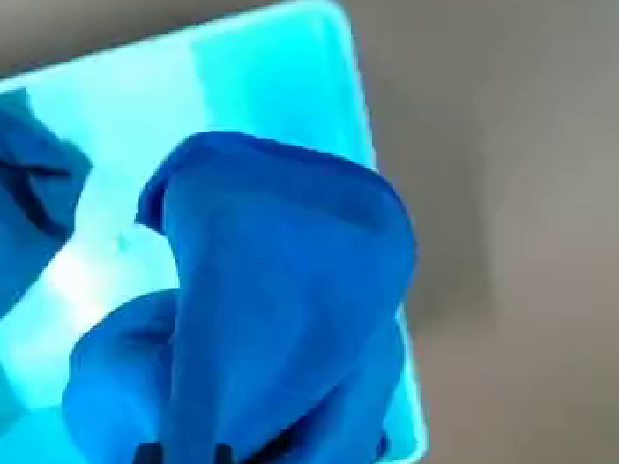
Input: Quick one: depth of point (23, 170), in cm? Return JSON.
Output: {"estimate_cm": 39.3}
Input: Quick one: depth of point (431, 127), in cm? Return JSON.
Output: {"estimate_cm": 40.3}
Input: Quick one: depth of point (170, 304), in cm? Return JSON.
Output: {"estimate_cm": 18.3}
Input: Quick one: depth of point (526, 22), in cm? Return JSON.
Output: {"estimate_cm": 38.3}
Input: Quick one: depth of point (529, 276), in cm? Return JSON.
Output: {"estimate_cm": 43.8}
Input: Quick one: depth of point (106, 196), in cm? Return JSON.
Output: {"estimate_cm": 41.4}
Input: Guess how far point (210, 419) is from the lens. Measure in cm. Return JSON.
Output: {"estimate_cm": 13.5}
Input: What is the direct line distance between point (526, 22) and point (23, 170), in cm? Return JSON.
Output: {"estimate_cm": 29.7}
